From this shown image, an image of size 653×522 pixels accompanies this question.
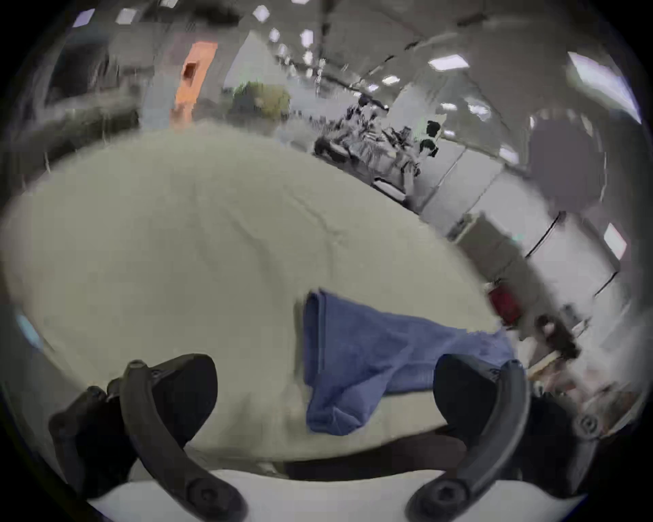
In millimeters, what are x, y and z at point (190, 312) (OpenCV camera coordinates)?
(-130, 48, 151)

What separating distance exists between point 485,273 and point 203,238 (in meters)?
1.52

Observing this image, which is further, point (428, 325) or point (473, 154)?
point (473, 154)

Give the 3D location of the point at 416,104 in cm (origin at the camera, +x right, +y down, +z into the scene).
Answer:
(266.3, -469.6, 407.5)

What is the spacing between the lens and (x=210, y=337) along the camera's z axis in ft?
0.48

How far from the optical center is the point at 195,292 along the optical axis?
167mm

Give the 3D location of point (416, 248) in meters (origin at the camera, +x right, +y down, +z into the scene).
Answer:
(0.314, -0.045, 0.632)

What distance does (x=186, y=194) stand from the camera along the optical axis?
26.4 cm

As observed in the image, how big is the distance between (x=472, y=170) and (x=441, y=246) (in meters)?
2.75

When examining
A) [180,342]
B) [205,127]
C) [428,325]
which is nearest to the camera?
[180,342]

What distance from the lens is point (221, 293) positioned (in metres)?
0.18

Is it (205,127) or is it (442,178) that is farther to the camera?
(442,178)

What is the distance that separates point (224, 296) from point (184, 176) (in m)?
0.30

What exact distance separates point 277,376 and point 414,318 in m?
0.25

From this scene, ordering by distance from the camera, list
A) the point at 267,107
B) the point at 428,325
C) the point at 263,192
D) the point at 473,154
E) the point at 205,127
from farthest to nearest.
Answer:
1. the point at 267,107
2. the point at 473,154
3. the point at 205,127
4. the point at 263,192
5. the point at 428,325

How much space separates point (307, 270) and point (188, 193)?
9.96 inches

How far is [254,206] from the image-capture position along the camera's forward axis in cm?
33.5

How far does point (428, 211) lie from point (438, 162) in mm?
1153

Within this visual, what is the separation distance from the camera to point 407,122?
4.47 m

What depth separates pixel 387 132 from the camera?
2320 millimetres

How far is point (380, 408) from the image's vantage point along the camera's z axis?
17.2 centimetres

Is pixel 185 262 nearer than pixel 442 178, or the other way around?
pixel 185 262

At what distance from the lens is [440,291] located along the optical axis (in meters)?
0.49
